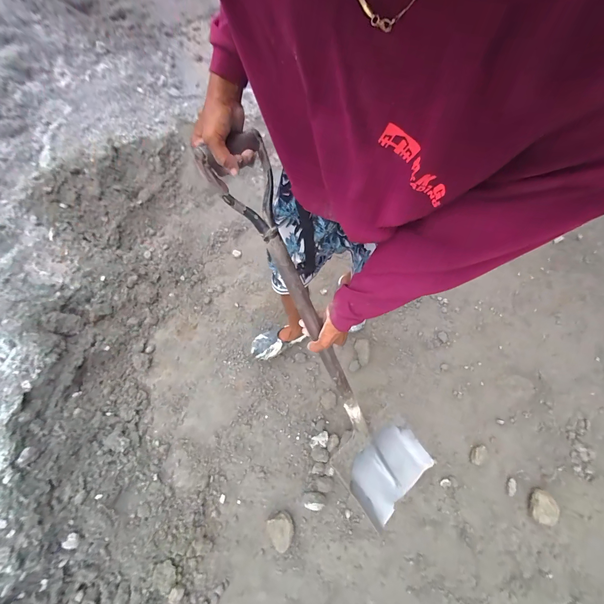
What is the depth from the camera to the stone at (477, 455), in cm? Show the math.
Edge pixels: (478, 444), (478, 465)
Physical size parallel to the image plane ~ 8.2 cm
Size in pixels = 465 - 444 = 21 px
Focal length ~ 280 px
Depth = focal length * physical size / size in pixels = 280 * 8.2 / 21 = 109.3 cm
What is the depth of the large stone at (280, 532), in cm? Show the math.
Edge pixels: (280, 510), (280, 553)
Physical size parallel to the image plane ~ 15.5 cm
Size in pixels = 553 - 510 = 43 px
Depth = focal length * physical size / size in pixels = 280 * 15.5 / 43 = 100.9 cm
